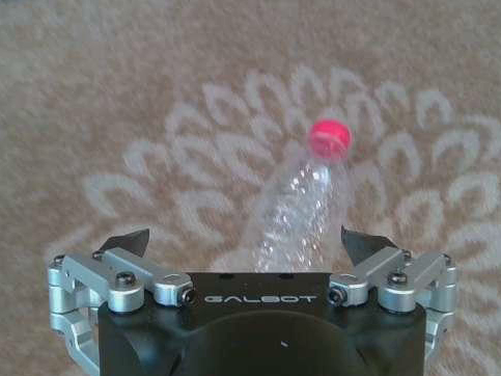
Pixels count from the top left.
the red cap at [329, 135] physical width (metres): 0.035
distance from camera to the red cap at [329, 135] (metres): 0.341
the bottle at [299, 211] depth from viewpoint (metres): 0.320
